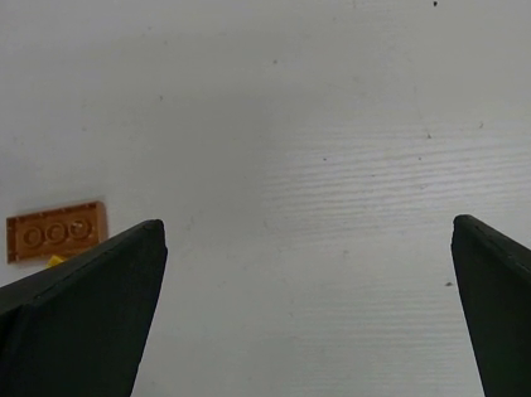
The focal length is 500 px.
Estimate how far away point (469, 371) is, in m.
0.31
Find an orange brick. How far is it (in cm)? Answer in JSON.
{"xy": [68, 230], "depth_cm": 33.1}
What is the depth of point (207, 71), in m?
0.37
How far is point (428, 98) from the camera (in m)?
0.35
